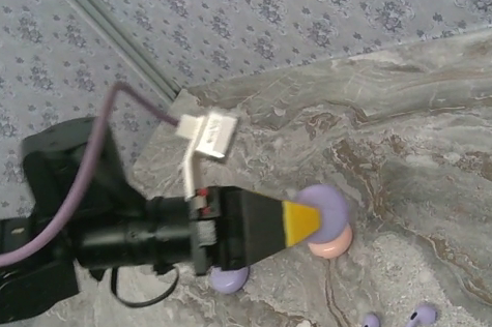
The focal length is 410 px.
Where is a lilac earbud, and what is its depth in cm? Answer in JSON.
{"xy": [425, 314], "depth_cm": 33.7}
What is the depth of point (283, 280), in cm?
45.6
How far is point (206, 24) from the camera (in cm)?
72.8
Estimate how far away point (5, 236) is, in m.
0.28
